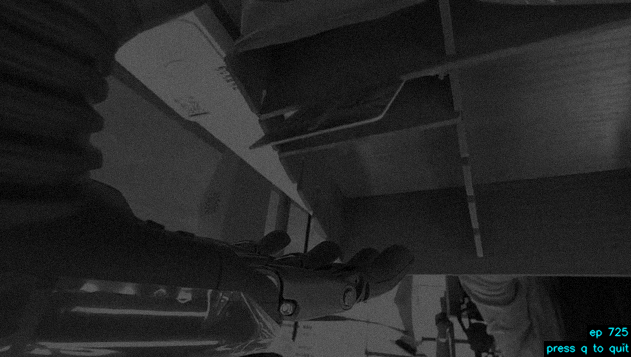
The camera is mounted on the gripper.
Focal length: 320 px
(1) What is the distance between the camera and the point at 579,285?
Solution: 58.2 centimeters
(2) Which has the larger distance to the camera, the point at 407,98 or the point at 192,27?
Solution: the point at 192,27
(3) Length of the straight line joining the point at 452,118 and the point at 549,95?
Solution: 7.1 centimeters
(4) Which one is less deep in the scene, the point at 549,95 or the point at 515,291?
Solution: the point at 549,95
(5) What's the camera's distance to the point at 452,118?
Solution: 14.5 centimeters
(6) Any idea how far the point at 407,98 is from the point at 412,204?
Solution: 10.1 centimeters
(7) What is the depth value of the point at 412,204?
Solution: 23.8 centimeters
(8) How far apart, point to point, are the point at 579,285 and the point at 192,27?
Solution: 73.6 centimeters
